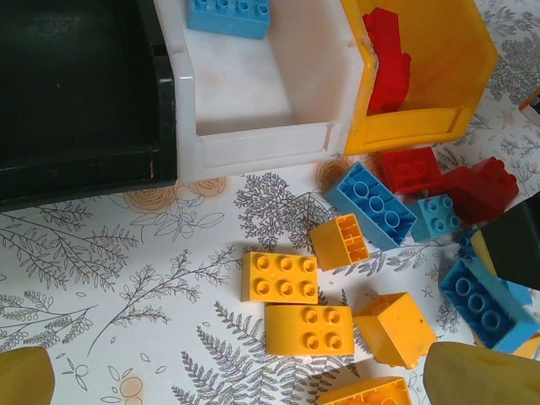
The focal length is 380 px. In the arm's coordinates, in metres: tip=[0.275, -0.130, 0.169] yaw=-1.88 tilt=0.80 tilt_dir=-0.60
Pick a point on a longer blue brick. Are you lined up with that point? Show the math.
Longer blue brick: pixel (483, 300)
Going straight down, the gripper lands at: (169, 350)
Error right in the image ~ 0.218 m
Error up in the image ~ 0.032 m
Image right, in the arm's axes = (cos(yaw), sin(yaw)) = (cos(-1.88), sin(-1.88)) = (-0.304, -0.953)
Image up, in the arm's axes = (-sin(yaw), cos(yaw)) = (0.953, -0.304)
Move = error right * image right + error up * image up = 0.218 * (-0.304, -0.953) + 0.032 * (0.953, -0.304) = (-0.036, -0.217) m
Target = tip + move = (0.275, -0.130) + (-0.036, -0.217) = (0.239, -0.347) m
Distance to move = sqrt((-0.036)**2 + (-0.217)**2) = 0.220 m
Lined up (within 0.02 m)? 0.220 >= 0.02, so no
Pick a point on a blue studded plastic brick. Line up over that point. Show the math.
Blue studded plastic brick: pixel (239, 13)
Going straight down, the gripper lands at: (169, 350)
Error right in the image ~ 0.040 m
Error up in the image ~ 0.248 m
Image right, in the arm's axes = (cos(yaw), sin(yaw)) = (cos(-1.88), sin(-1.88)) = (-0.304, -0.953)
Image up, in the arm's axes = (-sin(yaw), cos(yaw)) = (0.953, -0.304)
Move = error right * image right + error up * image up = 0.040 * (-0.304, -0.953) + 0.248 * (0.953, -0.304) = (0.224, -0.114) m
Target = tip + move = (0.275, -0.130) + (0.224, -0.114) = (0.499, -0.244) m
Distance to move = sqrt(0.224**2 + (-0.114)**2) = 0.251 m
Lined up before the move (within 0.02 m)? 0.251 >= 0.02, so no
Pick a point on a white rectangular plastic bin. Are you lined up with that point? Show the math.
White rectangular plastic bin: pixel (262, 105)
Going straight down, the gripper lands at: (169, 350)
Error right in the image ~ 0.065 m
Error up in the image ~ 0.182 m
Image right, in the arm's axes = (cos(yaw), sin(yaw)) = (cos(-1.88), sin(-1.88)) = (-0.304, -0.953)
Image up, in the arm's axes = (-sin(yaw), cos(yaw)) = (0.953, -0.304)
Move = error right * image right + error up * image up = 0.065 * (-0.304, -0.953) + 0.182 * (0.953, -0.304) = (0.154, -0.117) m
Target = tip + move = (0.275, -0.130) + (0.154, -0.117) = (0.429, -0.247) m
Distance to move = sqrt(0.154**2 + (-0.117)**2) = 0.193 m
Lined up (within 0.02 m)? 0.193 >= 0.02, so no
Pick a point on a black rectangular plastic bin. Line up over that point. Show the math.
Black rectangular plastic bin: pixel (47, 86)
Going straight down, the gripper lands at: (169, 350)
Error right in the image ~ -0.090 m
Error up in the image ~ 0.171 m
Image right, in the arm's axes = (cos(yaw), sin(yaw)) = (cos(-1.88), sin(-1.88)) = (-0.304, -0.953)
Image up, in the arm's axes = (-sin(yaw), cos(yaw)) = (0.953, -0.304)
Move = error right * image right + error up * image up = -0.090 * (-0.304, -0.953) + 0.171 * (0.953, -0.304) = (0.190, 0.034) m
Target = tip + move = (0.275, -0.130) + (0.190, 0.034) = (0.465, -0.096) m
Distance to move = sqrt(0.190**2 + 0.034**2) = 0.193 m
Lined up before the move (within 0.02 m)? 0.193 >= 0.02, so no
